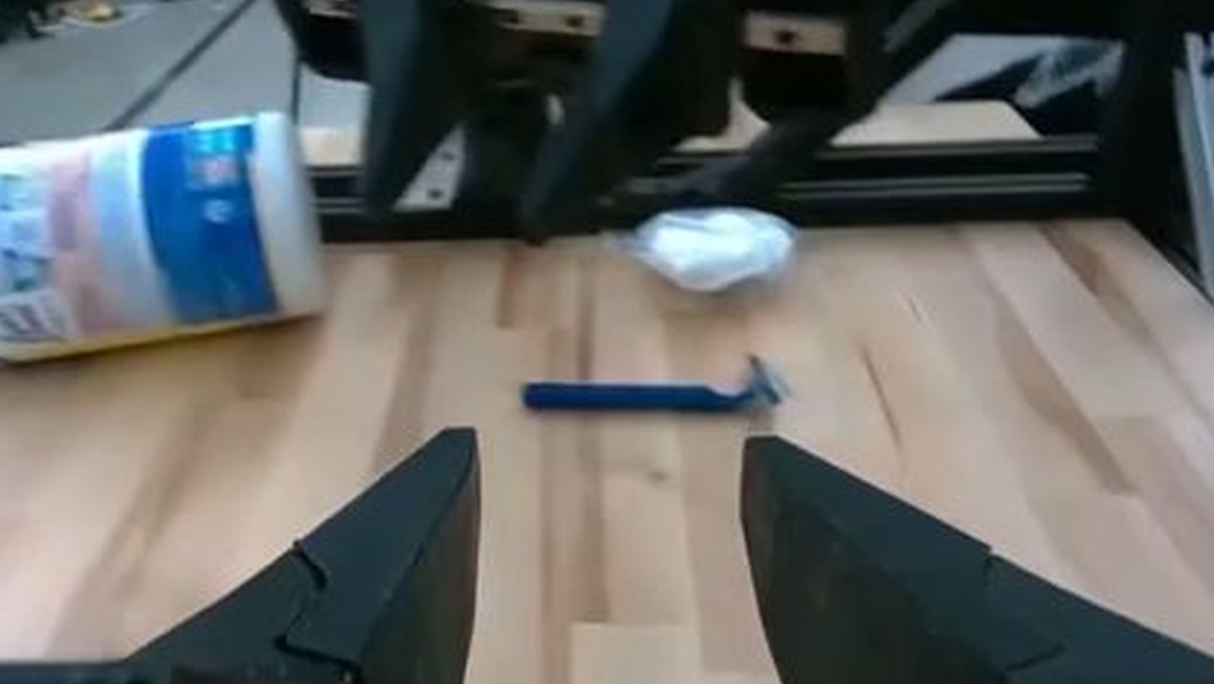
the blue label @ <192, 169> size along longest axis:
0.095 metres
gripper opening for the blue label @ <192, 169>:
0.049 metres
